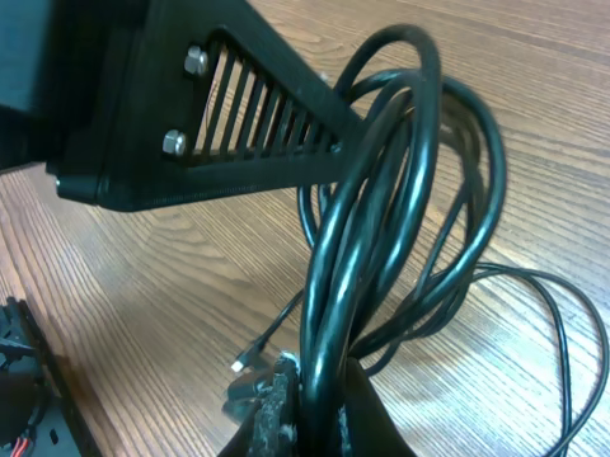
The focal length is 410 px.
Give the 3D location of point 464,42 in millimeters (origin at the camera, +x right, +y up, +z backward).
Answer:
(174, 203, -436)

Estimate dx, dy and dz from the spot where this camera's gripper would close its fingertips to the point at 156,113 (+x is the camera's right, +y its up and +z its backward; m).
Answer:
(-0.041, 0.062, -0.005)

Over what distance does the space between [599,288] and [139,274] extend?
1.438 feet

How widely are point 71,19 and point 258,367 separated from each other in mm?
327

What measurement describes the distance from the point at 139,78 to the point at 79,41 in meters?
0.01

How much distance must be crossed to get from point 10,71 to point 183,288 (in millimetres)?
382

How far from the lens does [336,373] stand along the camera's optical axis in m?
0.08

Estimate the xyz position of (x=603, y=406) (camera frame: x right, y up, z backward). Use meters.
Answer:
(0.196, -0.118, -0.257)

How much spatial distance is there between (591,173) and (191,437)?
1.330 feet

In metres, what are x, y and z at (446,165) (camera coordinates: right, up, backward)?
(0.134, 0.059, -0.380)

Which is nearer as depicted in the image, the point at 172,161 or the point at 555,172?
the point at 172,161

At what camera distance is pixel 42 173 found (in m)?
0.64

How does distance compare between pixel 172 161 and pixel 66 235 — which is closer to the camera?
pixel 172 161

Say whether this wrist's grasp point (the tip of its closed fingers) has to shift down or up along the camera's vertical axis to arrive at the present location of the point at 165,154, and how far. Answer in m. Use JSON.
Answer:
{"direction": "up", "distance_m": 0.053}

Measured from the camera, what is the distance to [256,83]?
0.11 metres

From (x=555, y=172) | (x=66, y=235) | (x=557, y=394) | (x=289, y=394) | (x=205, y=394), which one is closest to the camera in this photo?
(x=289, y=394)

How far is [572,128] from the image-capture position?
0.35 meters

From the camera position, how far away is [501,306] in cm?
30.8

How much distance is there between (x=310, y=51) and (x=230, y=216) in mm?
243

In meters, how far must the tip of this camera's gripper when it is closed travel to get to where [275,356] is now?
0.28

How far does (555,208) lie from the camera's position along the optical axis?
12.71 inches

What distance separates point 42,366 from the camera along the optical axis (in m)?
0.43

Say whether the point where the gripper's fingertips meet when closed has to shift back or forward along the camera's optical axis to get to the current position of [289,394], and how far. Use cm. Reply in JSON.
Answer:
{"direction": "back", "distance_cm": 2.1}

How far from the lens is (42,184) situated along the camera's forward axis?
623mm

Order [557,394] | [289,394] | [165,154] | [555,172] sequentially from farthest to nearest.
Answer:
1. [555,172]
2. [557,394]
3. [165,154]
4. [289,394]

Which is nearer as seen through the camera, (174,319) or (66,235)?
(174,319)

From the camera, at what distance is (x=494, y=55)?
41.3 centimetres
